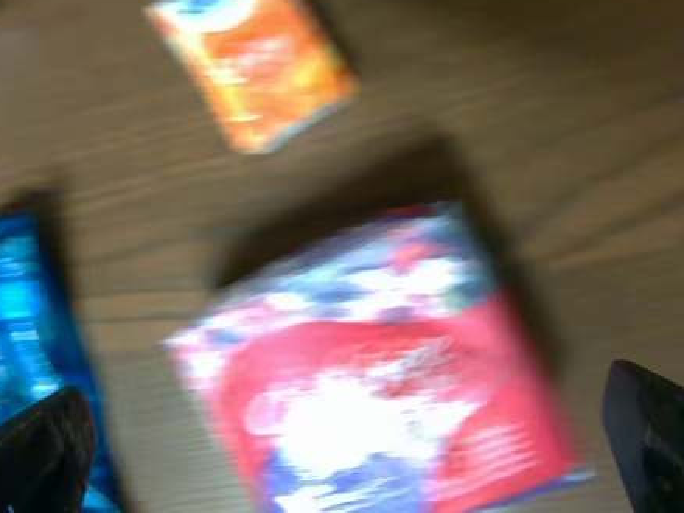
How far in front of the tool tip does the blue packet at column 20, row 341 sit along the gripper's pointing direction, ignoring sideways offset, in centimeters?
About 12.6 centimeters along the axis.

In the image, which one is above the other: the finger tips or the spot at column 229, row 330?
The spot at column 229, row 330 appears above the finger tips in the image.

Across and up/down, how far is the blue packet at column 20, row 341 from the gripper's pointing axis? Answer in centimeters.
To line the gripper up with the blue packet at column 20, row 341 in its own frame, it should move 15.2 centimeters to the left and 7.8 centimeters down.

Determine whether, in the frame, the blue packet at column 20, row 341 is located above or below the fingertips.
The blue packet at column 20, row 341 appears above the fingertips in the frame.

